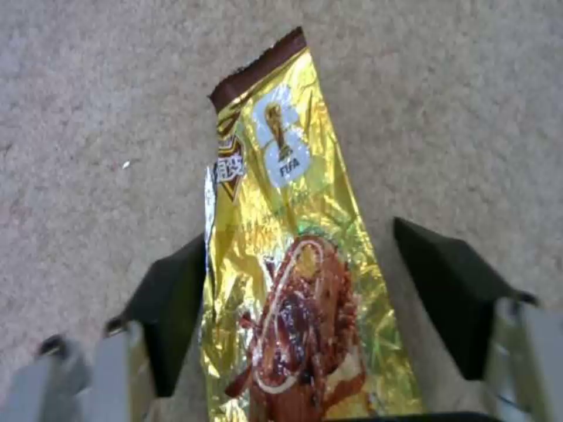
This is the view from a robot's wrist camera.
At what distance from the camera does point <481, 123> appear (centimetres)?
14 cm.
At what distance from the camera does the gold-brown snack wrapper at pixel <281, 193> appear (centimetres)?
12 cm.
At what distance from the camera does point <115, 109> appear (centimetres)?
15 cm.
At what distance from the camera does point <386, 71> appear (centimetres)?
15 cm.
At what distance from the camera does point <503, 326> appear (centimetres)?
8 cm.
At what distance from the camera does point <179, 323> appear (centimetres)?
10 cm.
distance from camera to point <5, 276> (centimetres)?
13 cm.
